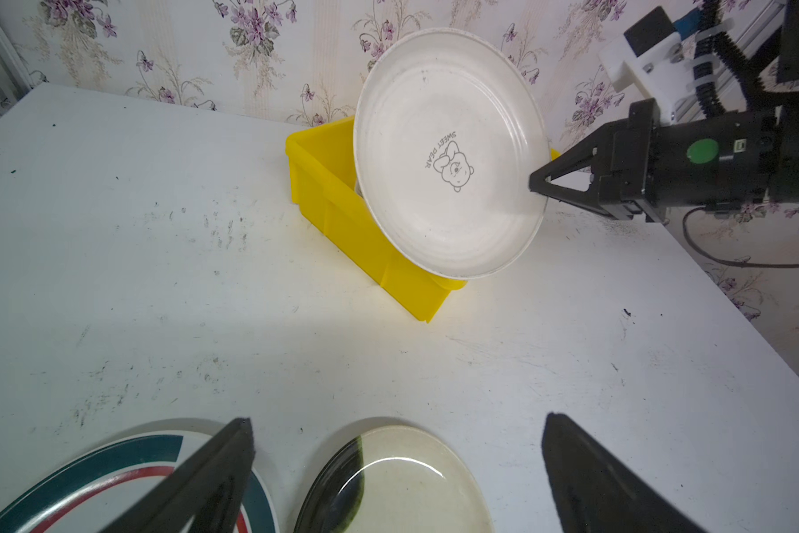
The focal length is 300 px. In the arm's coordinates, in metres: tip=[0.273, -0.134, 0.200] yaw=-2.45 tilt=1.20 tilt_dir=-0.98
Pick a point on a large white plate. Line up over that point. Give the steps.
Large white plate: pixel (448, 130)
Going straight down, the gripper lands at: (340, 501)
Error right in the picture ≈ 0.056 m
Error up in the picture ≈ 0.246 m
Picture right, in the arm's axes = (cos(yaw), sin(yaw)) = (cos(-2.45), sin(-2.45)) = (-0.770, -0.638)
Picture up, in the arm's axes = (-sin(yaw), cos(yaw)) = (0.638, -0.770)
Move = error right × picture right + error up × picture up = 0.056 × (-0.770, -0.638) + 0.246 × (0.638, -0.770) = (0.114, -0.225) m
Target = tip + move = (0.273, -0.134) + (0.114, -0.225) = (0.387, -0.359) m
Length of the move = √(0.114² + (-0.225)²) = 0.252 m
Lined up before moving (within 0.02 m)? 0.252 ≥ 0.02, so no
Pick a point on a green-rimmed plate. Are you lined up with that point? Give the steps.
Green-rimmed plate: pixel (85, 495)
Going straight down, the gripper lands at: (340, 501)
Error right in the picture ≈ -0.166 m
Error up in the picture ≈ 0.002 m
Picture right, in the arm's axes = (cos(yaw), sin(yaw)) = (cos(-2.45), sin(-2.45)) = (-0.770, -0.638)
Picture up, in the arm's axes = (-sin(yaw), cos(yaw)) = (0.638, -0.770)
Move = error right × picture right + error up × picture up = -0.166 × (-0.770, -0.638) + 0.002 × (0.638, -0.770) = (0.129, 0.104) m
Target = tip + move = (0.273, -0.134) + (0.129, 0.104) = (0.402, -0.030) m
Length of the move = √(0.129² + 0.104²) = 0.166 m
Lined up (within 0.02 m)? 0.166 ≥ 0.02, so no
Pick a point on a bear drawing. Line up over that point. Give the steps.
Bear drawing: pixel (452, 165)
Going straight down, the gripper lands at: (340, 501)
Error right in the picture ≈ 0.063 m
Error up in the picture ≈ 0.224 m
Picture right, in the arm's axes = (cos(yaw), sin(yaw)) = (cos(-2.45), sin(-2.45)) = (-0.770, -0.638)
Picture up, in the arm's axes = (-sin(yaw), cos(yaw)) = (0.638, -0.770)
Move = error right × picture right + error up × picture up = 0.063 × (-0.770, -0.638) + 0.224 × (0.638, -0.770) = (0.094, -0.213) m
Target = tip + move = (0.273, -0.134) + (0.094, -0.213) = (0.367, -0.347) m
Length of the move = √(0.094² + (-0.213)²) = 0.233 m
Lined up before moving (within 0.02 m)? 0.233 ≥ 0.02, so no
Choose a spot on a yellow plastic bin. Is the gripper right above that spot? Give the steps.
Yellow plastic bin: pixel (306, 149)
Going straight down, the gripper lands at: (340, 501)
Error right in the picture ≈ -0.081 m
Error up in the picture ≈ 0.297 m
Picture right, in the arm's axes = (cos(yaw), sin(yaw)) = (cos(-2.45), sin(-2.45)) = (-0.770, -0.638)
Picture up, in the arm's axes = (-sin(yaw), cos(yaw)) = (0.638, -0.770)
Move = error right × picture right + error up × picture up = -0.081 × (-0.770, -0.638) + 0.297 × (0.638, -0.770) = (0.252, -0.177) m
Target = tip + move = (0.273, -0.134) + (0.252, -0.177) = (0.525, -0.311) m
Length of the move = √(0.252² + (-0.177)²) = 0.308 m
Lined up (within 0.02 m)? 0.308 ≥ 0.02, so no
